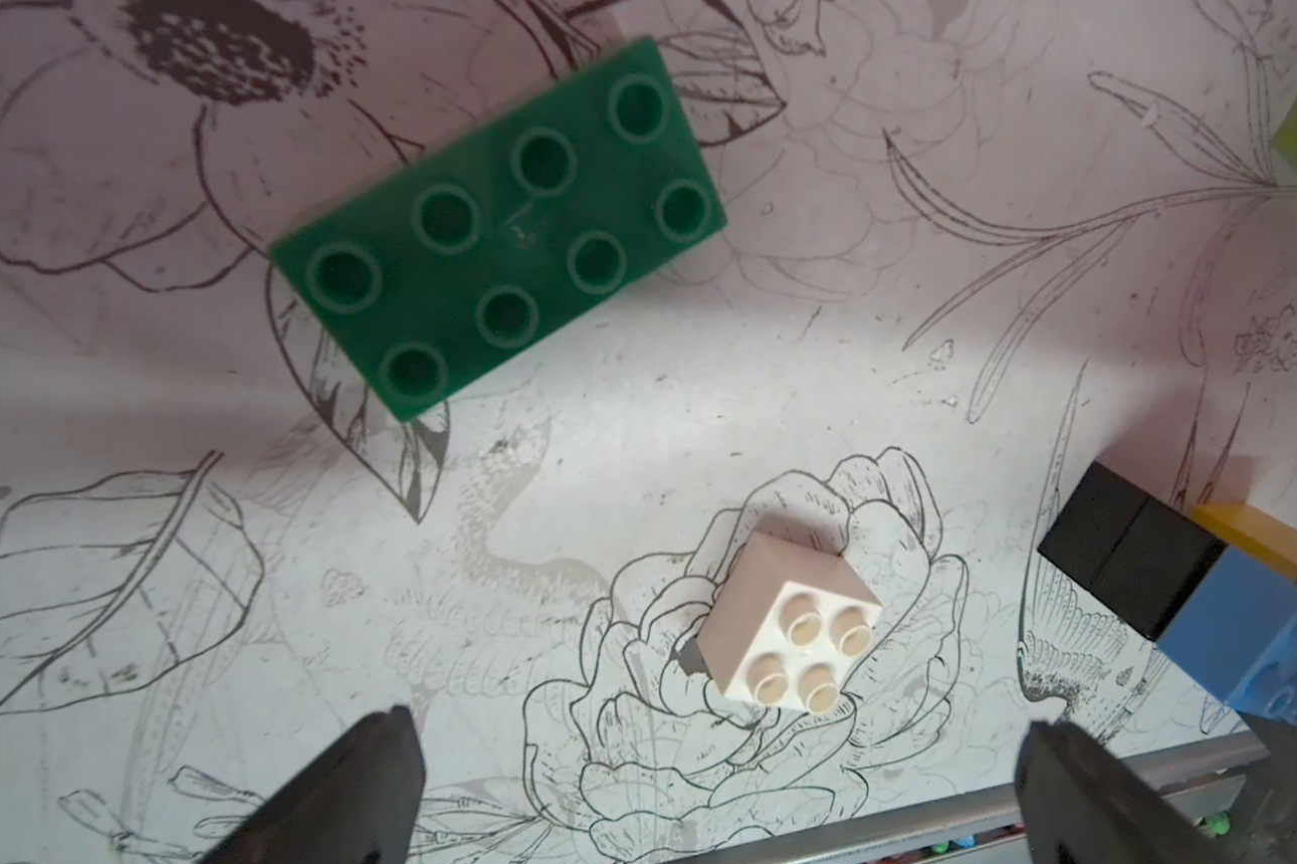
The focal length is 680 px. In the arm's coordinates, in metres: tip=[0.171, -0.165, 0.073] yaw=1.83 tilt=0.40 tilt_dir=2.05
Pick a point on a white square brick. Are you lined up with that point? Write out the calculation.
White square brick: at (787, 634)
Where the gripper would land: (615, 509)
Error right in the picture: about 0.032 m
Error up in the picture: about -0.025 m
Picture right, in the arm's axes = (cos(yaw), sin(yaw)) = (cos(1.83), sin(1.83)) = (-0.256, 0.967)
Picture up, in the arm's axes = (-sin(yaw), cos(yaw)) = (-0.967, -0.256)
Move = error right * picture right + error up * picture up = 0.032 * (-0.256, 0.967) + (-0.025) * (-0.967, -0.256) = (0.016, 0.037) m
Target = tip + move = (0.171, -0.165) + (0.016, 0.037) = (0.187, -0.128) m
Length of the move = sqrt(0.016^2 + 0.037^2) = 0.040 m
Lined up (within 0.02 m)? 0.040 >= 0.02, so no
